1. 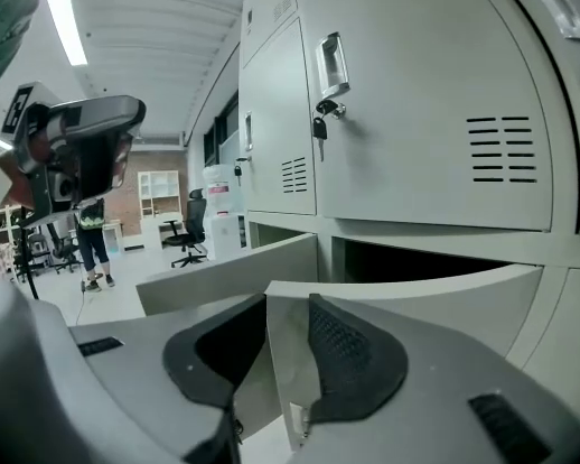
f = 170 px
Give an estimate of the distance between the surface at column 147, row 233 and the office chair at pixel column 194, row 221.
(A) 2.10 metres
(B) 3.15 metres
A
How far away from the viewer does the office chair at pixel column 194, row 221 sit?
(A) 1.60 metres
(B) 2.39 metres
B
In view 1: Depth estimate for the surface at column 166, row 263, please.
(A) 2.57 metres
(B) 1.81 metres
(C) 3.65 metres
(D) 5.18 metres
A
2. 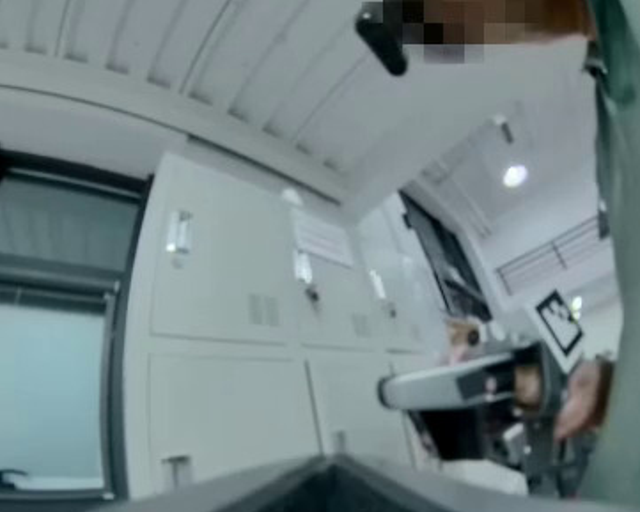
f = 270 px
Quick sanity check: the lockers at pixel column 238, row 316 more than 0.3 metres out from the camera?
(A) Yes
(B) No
A
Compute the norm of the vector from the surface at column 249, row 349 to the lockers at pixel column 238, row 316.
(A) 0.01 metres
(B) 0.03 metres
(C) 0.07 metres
C
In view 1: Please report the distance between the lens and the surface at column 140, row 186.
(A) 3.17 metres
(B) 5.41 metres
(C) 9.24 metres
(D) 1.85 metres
A
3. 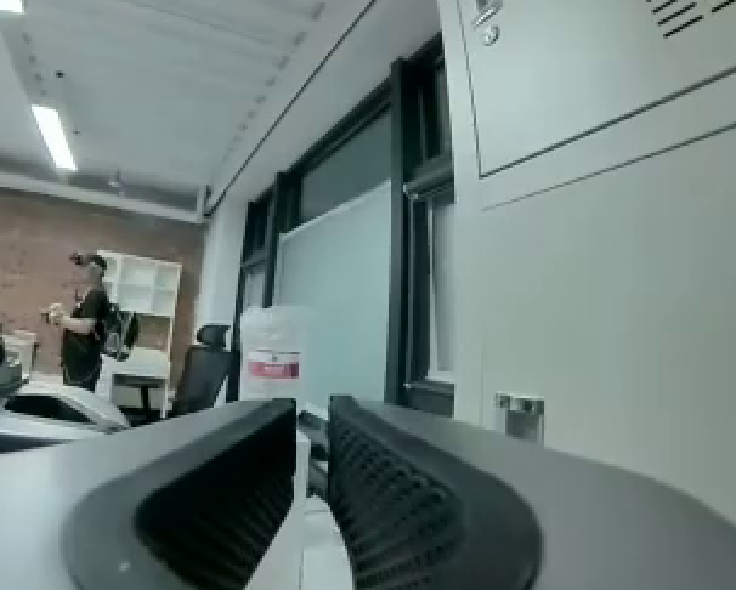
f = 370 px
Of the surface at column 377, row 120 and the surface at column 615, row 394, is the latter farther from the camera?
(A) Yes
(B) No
B
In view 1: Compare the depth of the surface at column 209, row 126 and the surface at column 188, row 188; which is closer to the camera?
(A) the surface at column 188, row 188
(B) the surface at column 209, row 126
B
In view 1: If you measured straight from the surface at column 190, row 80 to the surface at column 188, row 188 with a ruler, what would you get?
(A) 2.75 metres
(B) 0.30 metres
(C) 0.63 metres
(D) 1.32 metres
A
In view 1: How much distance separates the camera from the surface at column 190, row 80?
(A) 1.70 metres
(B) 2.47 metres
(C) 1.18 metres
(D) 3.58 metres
A
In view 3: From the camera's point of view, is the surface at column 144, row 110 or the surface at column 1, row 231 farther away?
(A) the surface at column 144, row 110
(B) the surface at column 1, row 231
B
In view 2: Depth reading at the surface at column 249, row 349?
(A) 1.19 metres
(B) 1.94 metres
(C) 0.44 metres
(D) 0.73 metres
C
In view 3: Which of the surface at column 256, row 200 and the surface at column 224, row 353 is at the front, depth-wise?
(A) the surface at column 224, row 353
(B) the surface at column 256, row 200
A
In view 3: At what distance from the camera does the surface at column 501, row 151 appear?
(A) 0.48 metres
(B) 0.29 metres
B
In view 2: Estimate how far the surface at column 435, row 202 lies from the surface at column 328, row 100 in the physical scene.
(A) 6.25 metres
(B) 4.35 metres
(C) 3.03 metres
B
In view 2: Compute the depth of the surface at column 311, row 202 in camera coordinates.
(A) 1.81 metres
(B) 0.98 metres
A
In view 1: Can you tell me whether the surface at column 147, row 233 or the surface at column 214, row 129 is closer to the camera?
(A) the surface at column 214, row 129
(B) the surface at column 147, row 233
A
